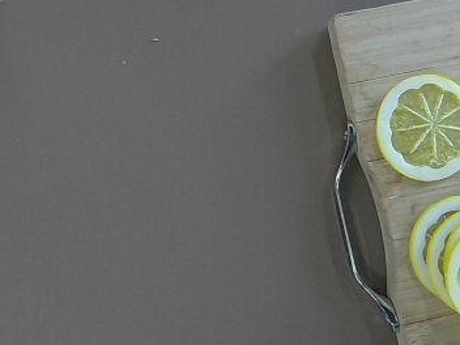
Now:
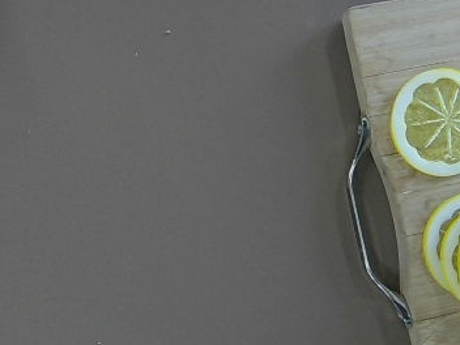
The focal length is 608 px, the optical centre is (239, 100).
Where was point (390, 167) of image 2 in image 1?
[376, 173]
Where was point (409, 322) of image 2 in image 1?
[397, 325]
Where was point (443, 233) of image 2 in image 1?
[429, 237]
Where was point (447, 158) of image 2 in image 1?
[432, 163]
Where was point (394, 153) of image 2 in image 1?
[380, 158]
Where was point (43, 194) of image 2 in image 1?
[32, 201]
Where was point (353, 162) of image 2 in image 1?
[340, 168]
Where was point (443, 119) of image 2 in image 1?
[428, 124]
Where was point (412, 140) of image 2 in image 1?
[397, 145]
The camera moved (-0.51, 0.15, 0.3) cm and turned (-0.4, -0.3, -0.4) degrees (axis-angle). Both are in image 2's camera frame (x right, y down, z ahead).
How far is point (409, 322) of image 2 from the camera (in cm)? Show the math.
Same point in image 1: (397, 325)
Lens distortion: small
With the camera's turn undone = (397, 325) rotated by (0.4, 0.3, 0.4) degrees = (398, 322)
Shift in x = 398 − 409 = -11 px
Pixels from centre = 398 − 239 = 159 px
Depth = (focal length × move right − pixels from centre × move ahead) ÷ shift = (608 × (-0.51) − 159 × 0.3) ÷ (-11) = (-310.08 − 47.7) ÷ (-11) = -357.78 ÷ (-11) = 32.5 cm
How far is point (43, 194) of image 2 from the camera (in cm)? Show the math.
Same point in image 1: (32, 201)
Lens distortion: small
With the camera's turn undone = (32, 201) rotated by (0.4, 0.3, 0.4) degrees = (35, 195)
Shift in x = 35 − 43 = -8 px, too small to triangulate
Depth by eye ≈ 33.3 cm
